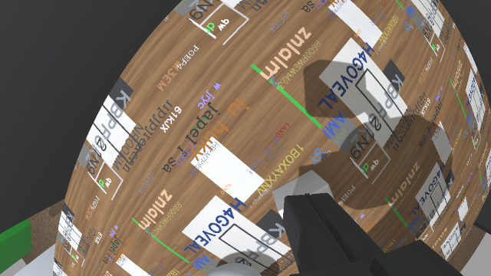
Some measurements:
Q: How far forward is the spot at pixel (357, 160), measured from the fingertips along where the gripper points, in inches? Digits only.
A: 1.9
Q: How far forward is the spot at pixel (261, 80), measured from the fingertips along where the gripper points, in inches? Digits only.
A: 2.0
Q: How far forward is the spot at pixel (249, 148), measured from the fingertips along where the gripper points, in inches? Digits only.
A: 1.9
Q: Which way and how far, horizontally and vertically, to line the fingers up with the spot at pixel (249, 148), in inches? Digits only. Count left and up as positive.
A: (1.3, 1.1)
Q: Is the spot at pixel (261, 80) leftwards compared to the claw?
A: Yes
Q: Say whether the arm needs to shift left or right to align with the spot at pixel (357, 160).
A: right
